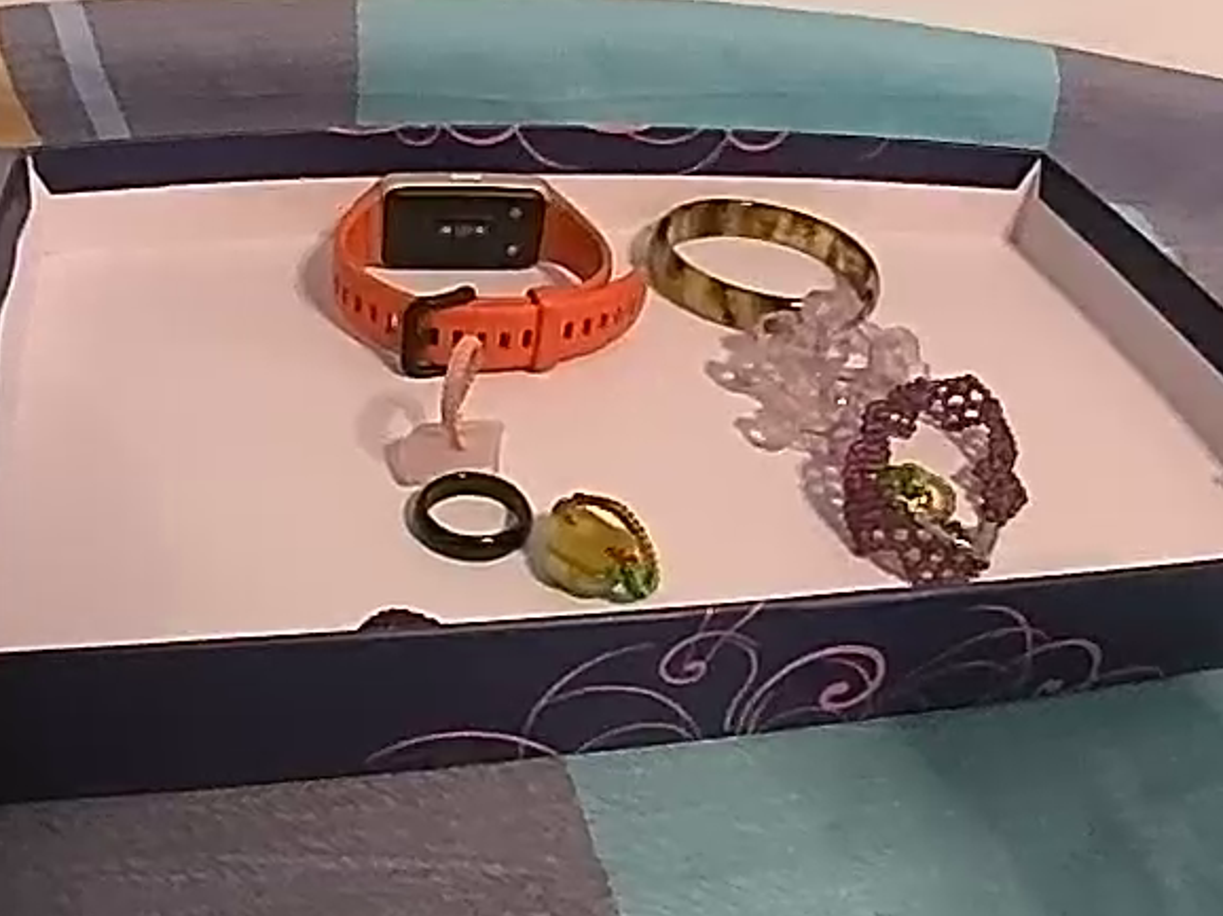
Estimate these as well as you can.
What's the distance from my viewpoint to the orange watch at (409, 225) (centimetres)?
31.0 centimetres
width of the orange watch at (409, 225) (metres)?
0.070 metres
